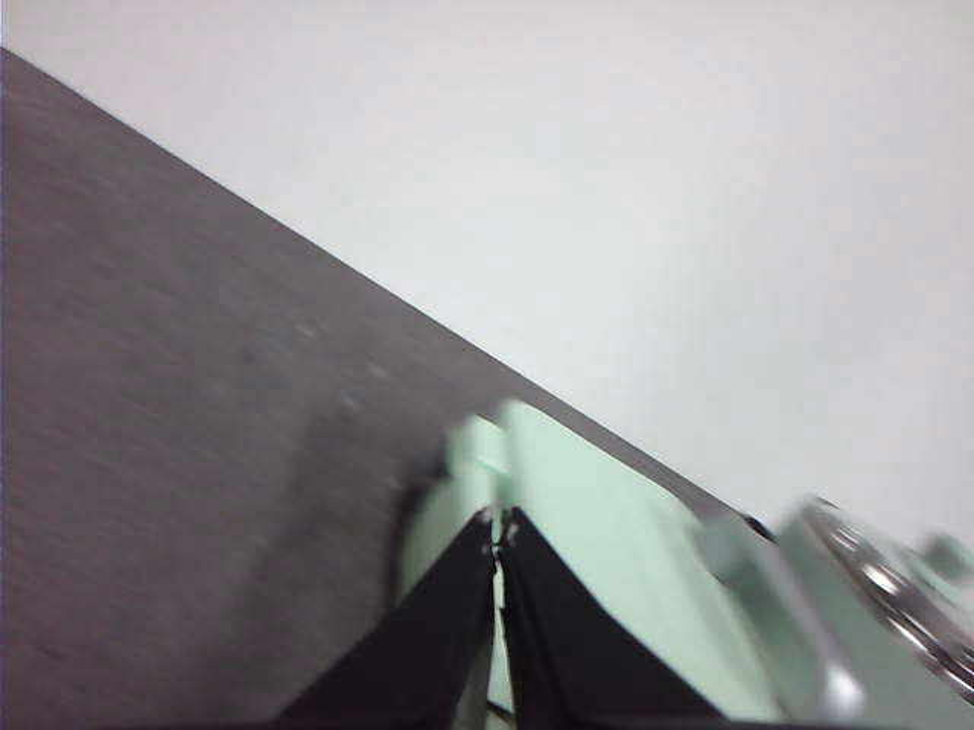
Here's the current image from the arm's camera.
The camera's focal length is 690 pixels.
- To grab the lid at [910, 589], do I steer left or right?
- Right, no doubt.
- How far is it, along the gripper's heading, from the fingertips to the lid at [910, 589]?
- It's 23.7 centimeters.
